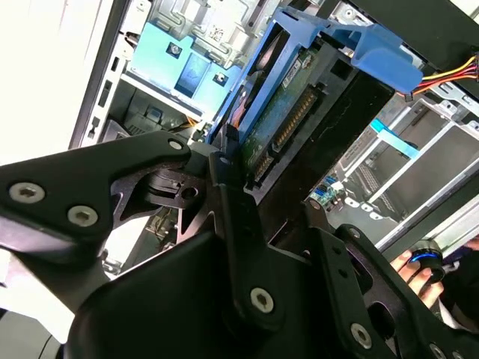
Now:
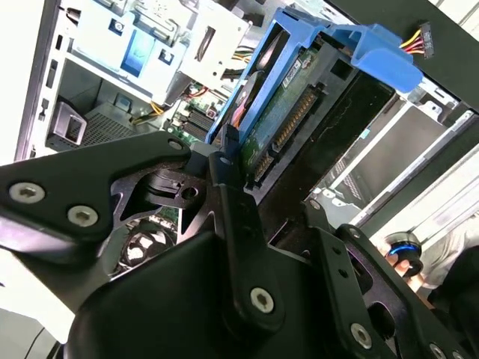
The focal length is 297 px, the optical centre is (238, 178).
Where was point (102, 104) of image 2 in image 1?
[133, 115]
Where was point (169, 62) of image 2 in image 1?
[223, 83]
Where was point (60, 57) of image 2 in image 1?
[114, 78]
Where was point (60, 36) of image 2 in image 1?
[116, 58]
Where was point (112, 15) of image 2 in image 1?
[171, 39]
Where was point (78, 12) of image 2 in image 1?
[136, 35]
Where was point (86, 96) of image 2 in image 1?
[120, 108]
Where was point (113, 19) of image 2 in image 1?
[171, 43]
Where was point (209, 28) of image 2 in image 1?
hidden
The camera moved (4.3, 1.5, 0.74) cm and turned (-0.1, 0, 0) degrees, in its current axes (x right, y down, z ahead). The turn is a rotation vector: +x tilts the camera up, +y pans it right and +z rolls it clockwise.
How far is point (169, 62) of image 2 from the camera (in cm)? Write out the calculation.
Same point in image 1: (223, 83)
Lens distortion: small
With the camera's turn undone = (223, 83) rotated by (0.1, 0, 0) degrees = (223, 82)
Shift in x = 223 - 169 = 54 px
Pixels from centre = 223 - 238 = -15 px
Depth = (focal length * move right - pixels from centre * move ahead) / shift = (297 * 4.3 - (-15) * 0.74) / 54 = (1277.1 - (-11.1)) / 54 = 1288.2 / 54 = 23.9 cm
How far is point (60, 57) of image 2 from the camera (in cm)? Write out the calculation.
Same point in image 1: (114, 78)
Lens distortion: small
With the camera's turn undone = (114, 78) rotated by (0.1, 0, 0) degrees = (114, 77)
Shift in x = 114 - 60 = 54 px
Pixels from centre = 114 - 238 = -124 px
Depth = (focal length * move right - pixels from centre * move ahead) / shift = (297 * 4.3 - (-124) * 0.74) / 54 = (1277.1 - (-91.76)) / 54 = 1368.86 / 54 = 25.3 cm
